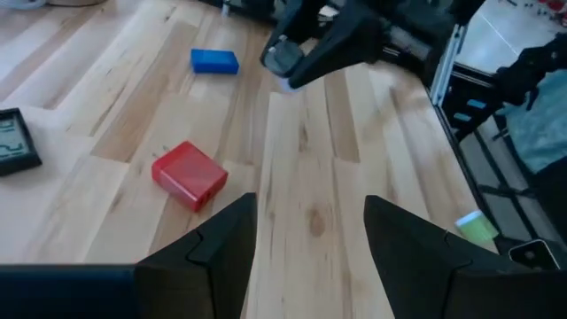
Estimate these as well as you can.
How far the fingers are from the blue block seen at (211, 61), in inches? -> 13.8 in
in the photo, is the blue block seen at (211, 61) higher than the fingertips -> yes
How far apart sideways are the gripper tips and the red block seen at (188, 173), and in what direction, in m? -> 0.102 m to the left
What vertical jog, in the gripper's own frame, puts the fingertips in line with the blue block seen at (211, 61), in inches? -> 2.0 in up
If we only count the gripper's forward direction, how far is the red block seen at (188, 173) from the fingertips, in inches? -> 6.0 in
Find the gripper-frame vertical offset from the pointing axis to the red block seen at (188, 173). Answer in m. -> 0.047 m down
